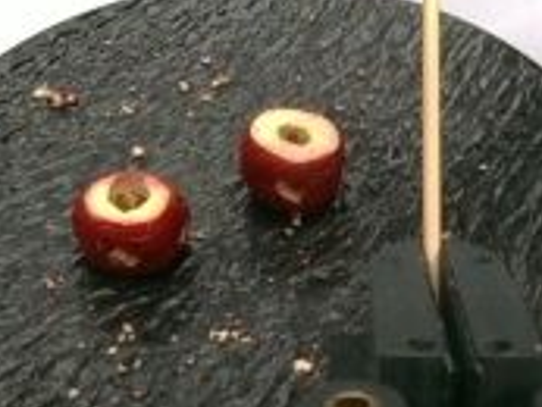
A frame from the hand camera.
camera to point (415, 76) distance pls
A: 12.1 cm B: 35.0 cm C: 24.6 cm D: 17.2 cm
C
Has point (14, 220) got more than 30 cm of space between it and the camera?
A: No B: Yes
A
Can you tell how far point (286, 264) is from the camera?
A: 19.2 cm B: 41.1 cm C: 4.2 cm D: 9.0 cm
A
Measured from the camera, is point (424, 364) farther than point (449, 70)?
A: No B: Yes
A
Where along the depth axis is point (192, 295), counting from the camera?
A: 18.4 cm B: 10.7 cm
A
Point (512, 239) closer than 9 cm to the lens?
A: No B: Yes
A
